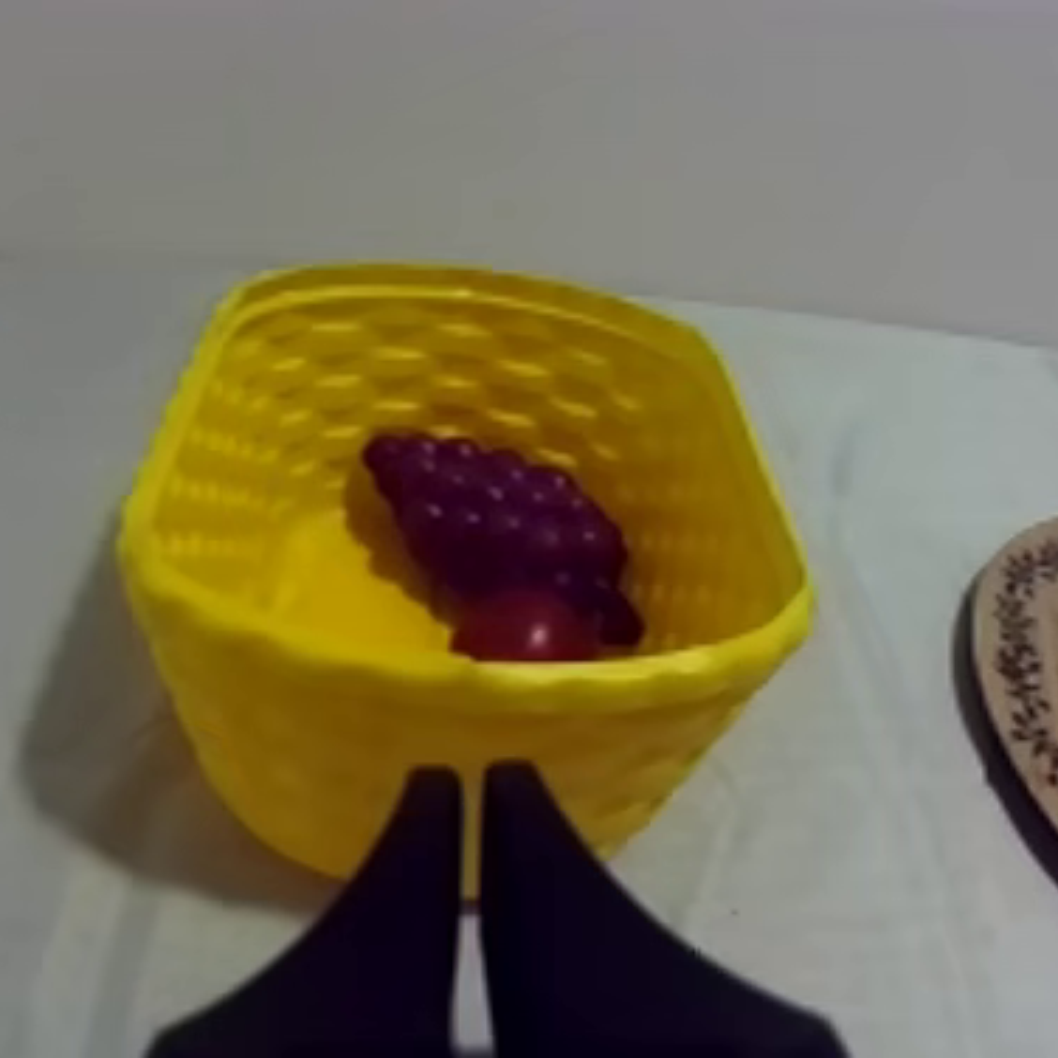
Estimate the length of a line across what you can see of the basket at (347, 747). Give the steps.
Physical size: about 18.2 cm
Edges: (127, 588), (791, 533)
Size in pixels = sqrt((791 - 127)^2 + (588 - 533)^2) = 666 px
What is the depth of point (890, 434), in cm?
59.3
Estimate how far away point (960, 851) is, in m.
0.348
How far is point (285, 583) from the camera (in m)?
0.429
